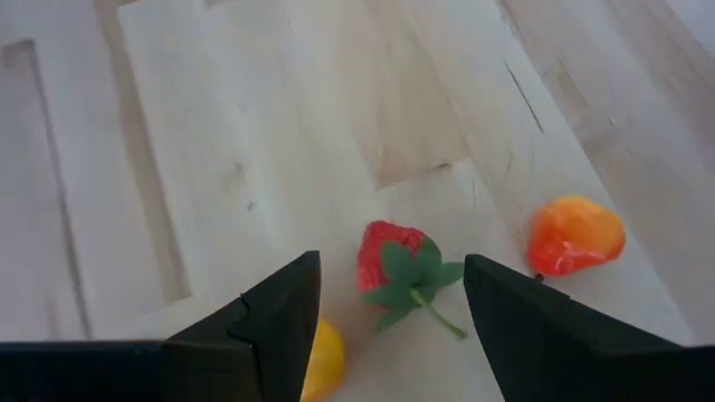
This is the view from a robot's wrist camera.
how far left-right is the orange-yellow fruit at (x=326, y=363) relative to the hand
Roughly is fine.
Left by 2 centimeters
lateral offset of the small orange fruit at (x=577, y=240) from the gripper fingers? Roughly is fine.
Right by 6 centimeters
